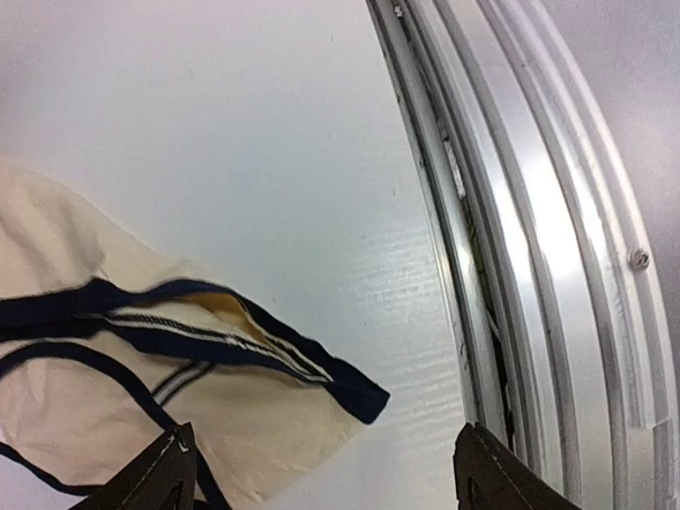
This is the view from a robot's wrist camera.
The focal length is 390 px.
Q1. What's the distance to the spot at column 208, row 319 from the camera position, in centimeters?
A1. about 16.2 centimeters

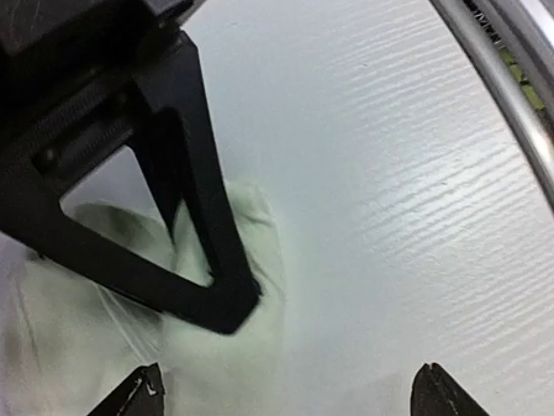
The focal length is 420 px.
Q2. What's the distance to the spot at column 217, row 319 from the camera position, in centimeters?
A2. about 11.6 centimeters

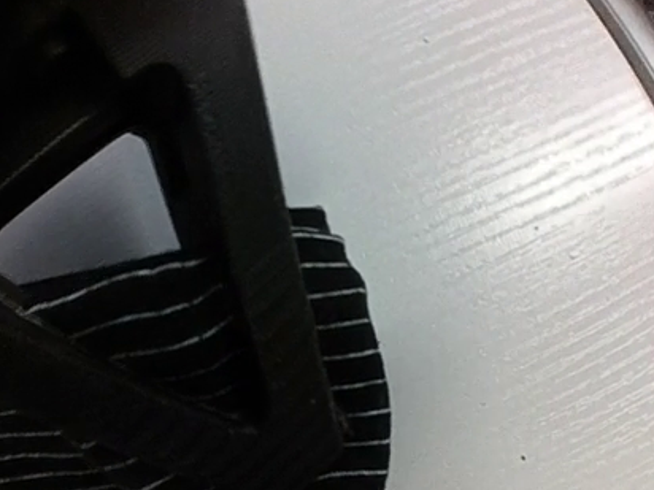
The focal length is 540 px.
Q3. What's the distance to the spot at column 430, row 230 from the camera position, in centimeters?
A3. about 10.6 centimeters

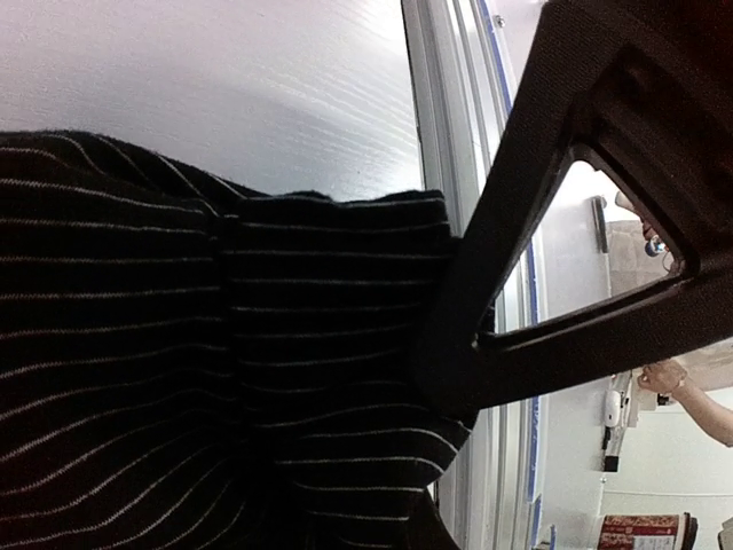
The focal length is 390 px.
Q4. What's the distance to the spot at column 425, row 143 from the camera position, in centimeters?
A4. about 16.1 centimeters

